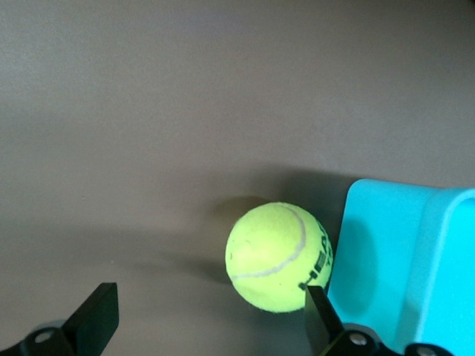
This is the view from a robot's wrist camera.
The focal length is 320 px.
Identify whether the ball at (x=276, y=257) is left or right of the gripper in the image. right
